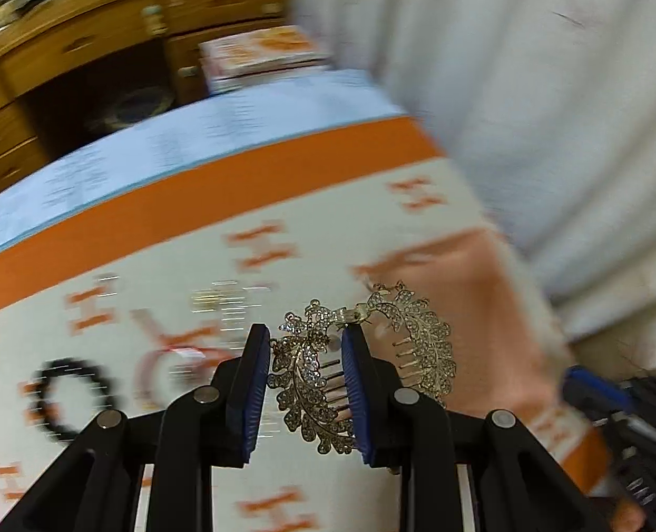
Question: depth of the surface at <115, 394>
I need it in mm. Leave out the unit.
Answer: 210

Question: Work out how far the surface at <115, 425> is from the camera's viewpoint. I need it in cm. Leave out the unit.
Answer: 6.0

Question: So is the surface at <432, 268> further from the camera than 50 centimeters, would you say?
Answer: No.

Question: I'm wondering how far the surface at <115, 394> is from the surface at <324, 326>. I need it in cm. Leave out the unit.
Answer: 20.7

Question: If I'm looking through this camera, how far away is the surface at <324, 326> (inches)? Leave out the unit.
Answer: 5.1

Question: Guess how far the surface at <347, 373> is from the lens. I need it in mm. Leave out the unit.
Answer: 106

